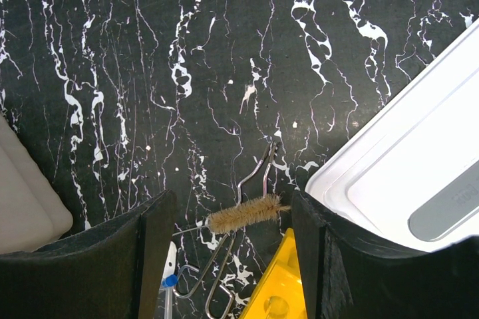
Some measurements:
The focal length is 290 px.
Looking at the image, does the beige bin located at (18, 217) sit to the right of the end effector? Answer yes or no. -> no
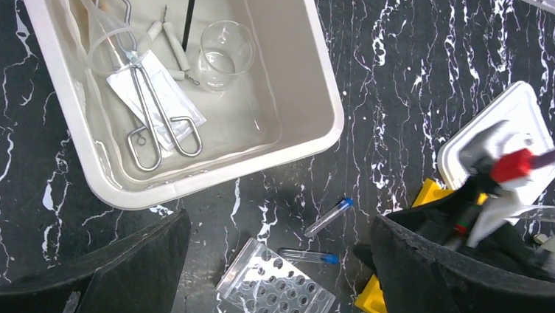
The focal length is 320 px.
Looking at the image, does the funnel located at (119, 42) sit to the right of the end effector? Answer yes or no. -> no
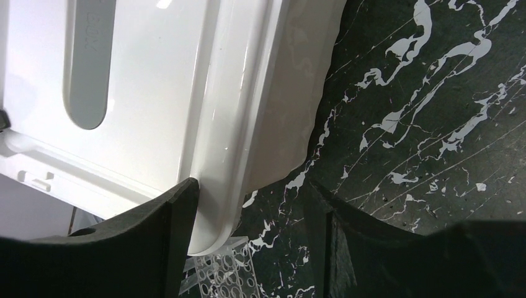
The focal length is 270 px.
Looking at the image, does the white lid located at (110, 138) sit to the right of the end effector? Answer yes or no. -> no
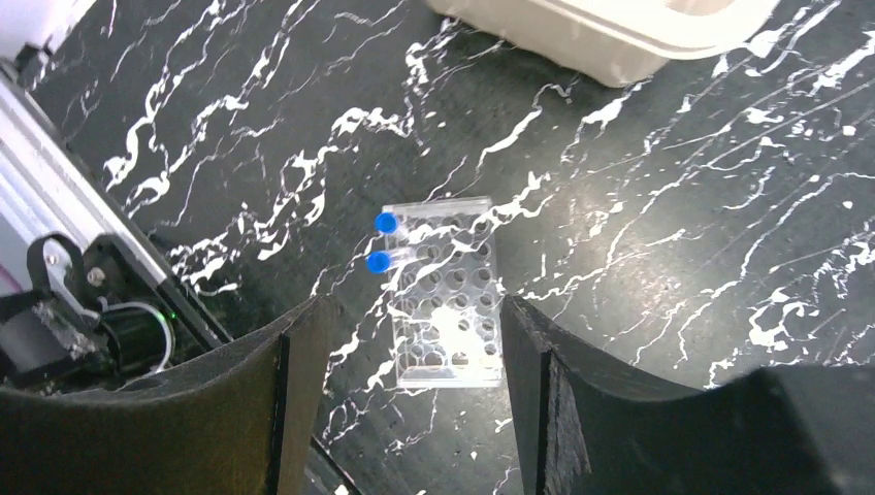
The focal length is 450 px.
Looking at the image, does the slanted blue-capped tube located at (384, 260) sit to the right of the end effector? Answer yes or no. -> no
